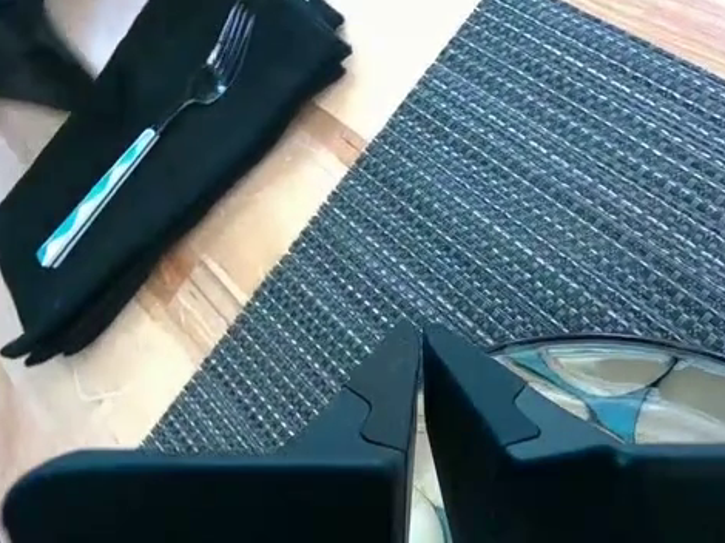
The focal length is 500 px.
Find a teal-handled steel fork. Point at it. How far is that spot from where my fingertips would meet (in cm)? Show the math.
Where the fingertips would meet: at (432, 350), depth ≈ 10.9 cm
Teal-handled steel fork: at (218, 73), depth ≈ 26.0 cm
Forward = object depth - fingertip depth = 26.0 - 10.9 = 15.1 cm
Right of the fingertips ≈ -9.7 cm
Down from the fingertips ≈ -11.8 cm
Total distance = √(forward² + right² + down²) = √(15.1² + (-9.7)² + (-11.8)²) = 21.5 cm
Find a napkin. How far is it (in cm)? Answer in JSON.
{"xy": [70, 296], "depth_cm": 27.1}
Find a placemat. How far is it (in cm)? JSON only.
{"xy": [580, 193], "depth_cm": 19.1}
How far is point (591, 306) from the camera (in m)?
0.183
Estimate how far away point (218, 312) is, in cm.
24.2
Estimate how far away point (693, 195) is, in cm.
17.7
